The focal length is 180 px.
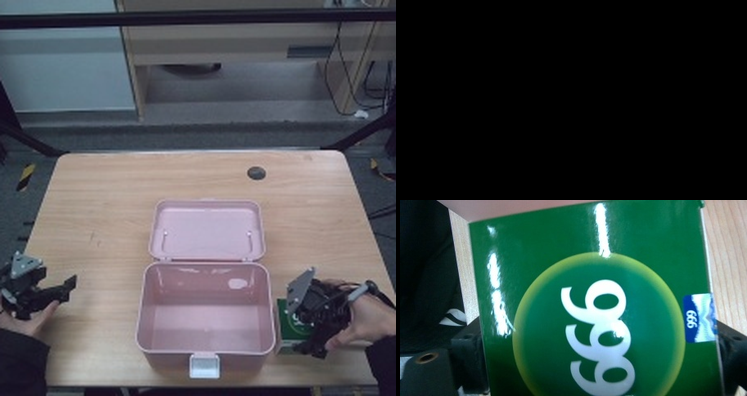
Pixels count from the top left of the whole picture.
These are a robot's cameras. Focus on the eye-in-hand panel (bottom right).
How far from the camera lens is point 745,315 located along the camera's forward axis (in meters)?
0.130

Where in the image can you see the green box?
(597,307)

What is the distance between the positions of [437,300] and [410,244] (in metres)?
0.089

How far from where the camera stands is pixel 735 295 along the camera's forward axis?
13.0 cm

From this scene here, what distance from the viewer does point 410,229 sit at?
15.3 centimetres

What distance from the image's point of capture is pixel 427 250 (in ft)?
0.584

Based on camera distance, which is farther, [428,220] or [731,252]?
[428,220]

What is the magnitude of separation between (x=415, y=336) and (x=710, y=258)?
384 mm

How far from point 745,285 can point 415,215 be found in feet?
0.889

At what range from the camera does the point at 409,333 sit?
0.257m

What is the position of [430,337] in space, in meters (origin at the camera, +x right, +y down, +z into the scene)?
(-0.234, 0.066, 0.290)

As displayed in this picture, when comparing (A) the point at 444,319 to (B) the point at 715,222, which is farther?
(A) the point at 444,319

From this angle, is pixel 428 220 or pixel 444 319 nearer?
pixel 428 220

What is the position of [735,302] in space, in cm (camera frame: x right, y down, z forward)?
(11.9, 0.3, 13.0)

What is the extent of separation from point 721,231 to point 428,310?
0.324m

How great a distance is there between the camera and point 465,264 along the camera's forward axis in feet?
0.430

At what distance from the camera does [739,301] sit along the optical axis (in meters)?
0.130

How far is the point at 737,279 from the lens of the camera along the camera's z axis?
0.130 metres
